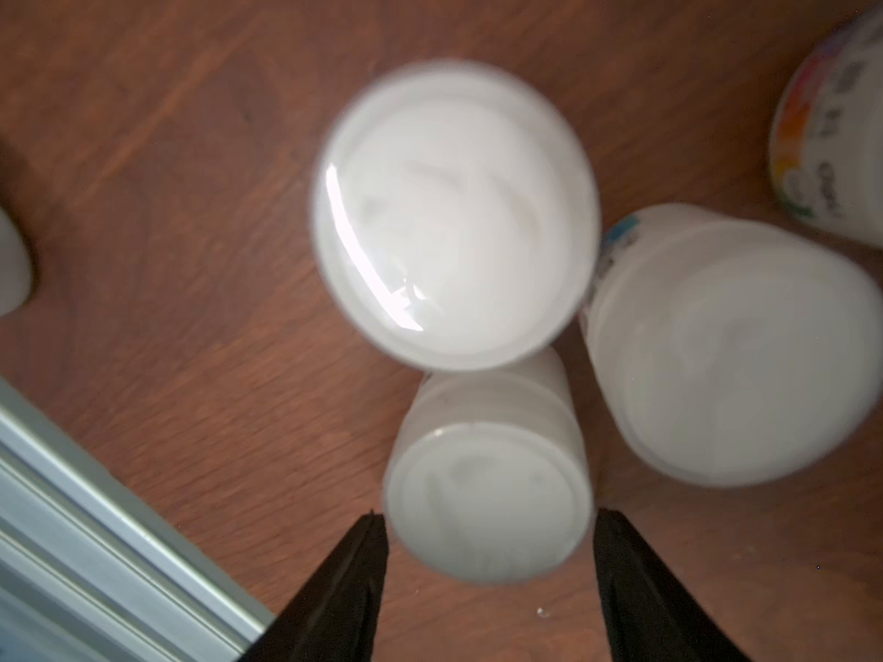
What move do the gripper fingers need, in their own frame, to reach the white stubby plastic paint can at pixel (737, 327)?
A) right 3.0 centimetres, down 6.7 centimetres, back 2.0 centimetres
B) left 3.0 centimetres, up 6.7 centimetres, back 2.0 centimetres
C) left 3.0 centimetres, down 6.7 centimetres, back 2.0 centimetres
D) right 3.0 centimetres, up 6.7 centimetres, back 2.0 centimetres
D
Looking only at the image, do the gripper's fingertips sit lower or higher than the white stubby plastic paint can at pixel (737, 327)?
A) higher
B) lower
B
